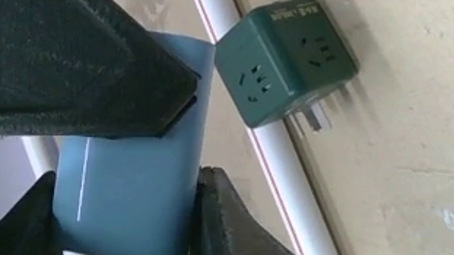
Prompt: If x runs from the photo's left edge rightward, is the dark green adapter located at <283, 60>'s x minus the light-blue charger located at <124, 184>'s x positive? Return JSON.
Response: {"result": "yes"}

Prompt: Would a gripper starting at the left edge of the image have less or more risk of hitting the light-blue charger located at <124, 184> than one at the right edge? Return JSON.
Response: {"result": "more"}

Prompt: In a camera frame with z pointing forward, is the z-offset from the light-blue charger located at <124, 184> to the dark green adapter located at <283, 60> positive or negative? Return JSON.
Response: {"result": "positive"}

